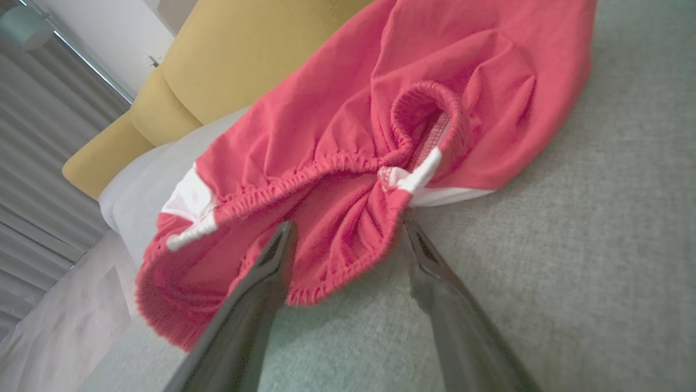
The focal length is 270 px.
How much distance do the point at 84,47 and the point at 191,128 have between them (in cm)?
191.9

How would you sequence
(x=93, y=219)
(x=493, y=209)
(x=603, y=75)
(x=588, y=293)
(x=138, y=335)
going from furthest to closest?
(x=93, y=219)
(x=138, y=335)
(x=603, y=75)
(x=493, y=209)
(x=588, y=293)

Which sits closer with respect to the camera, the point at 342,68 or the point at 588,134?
the point at 588,134

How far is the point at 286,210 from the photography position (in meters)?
0.130

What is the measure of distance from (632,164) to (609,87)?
0.056 meters

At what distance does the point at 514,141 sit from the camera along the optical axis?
0.116 meters

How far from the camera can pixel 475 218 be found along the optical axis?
0.111m

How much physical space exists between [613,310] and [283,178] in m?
0.134

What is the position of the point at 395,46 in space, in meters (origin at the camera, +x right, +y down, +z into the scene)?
(0.026, -0.090, 0.146)

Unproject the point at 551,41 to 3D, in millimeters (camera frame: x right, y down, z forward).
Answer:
(96, -79, 121)

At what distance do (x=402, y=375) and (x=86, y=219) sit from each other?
3577 mm

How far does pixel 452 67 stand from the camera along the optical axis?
13.4 centimetres

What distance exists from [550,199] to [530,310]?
0.151 feet

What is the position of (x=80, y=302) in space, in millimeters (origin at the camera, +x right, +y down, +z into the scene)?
(-1667, 592, 1573)

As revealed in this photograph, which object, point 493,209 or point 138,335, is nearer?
point 493,209

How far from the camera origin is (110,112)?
260.8cm

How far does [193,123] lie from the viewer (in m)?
1.383

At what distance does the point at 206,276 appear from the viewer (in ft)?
0.392

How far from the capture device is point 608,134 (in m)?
0.108

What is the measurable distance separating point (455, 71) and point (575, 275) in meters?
0.107

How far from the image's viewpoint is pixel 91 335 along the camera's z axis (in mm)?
1176

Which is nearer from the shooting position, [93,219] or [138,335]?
[138,335]

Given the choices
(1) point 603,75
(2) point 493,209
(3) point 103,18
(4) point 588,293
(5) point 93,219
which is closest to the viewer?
(4) point 588,293
